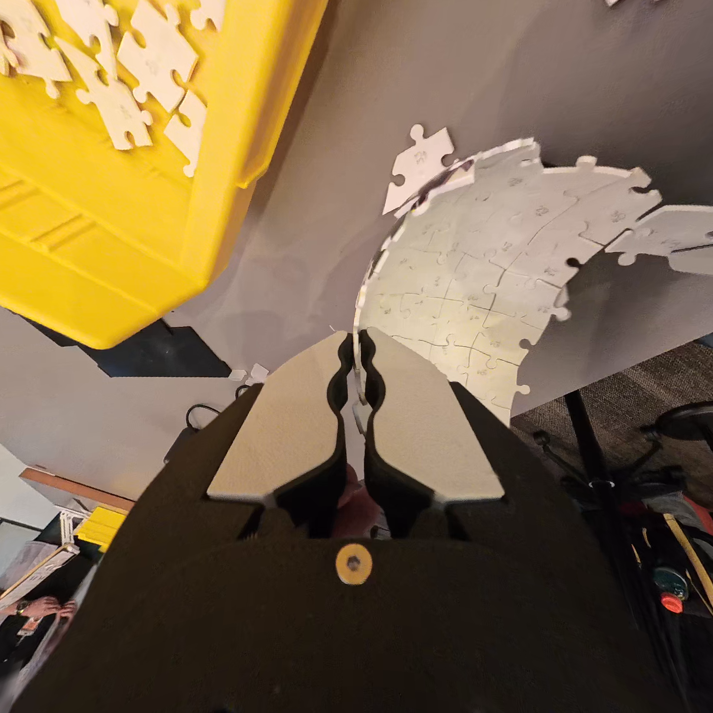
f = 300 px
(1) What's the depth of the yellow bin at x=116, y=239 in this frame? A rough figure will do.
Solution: 14 cm.
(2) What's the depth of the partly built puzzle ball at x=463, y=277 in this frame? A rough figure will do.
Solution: 16 cm.
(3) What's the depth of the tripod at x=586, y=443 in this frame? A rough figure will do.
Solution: 53 cm.
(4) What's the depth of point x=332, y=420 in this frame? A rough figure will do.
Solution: 8 cm.
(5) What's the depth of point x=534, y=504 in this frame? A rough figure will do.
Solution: 6 cm.
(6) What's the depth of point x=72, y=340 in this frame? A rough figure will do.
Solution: 34 cm.
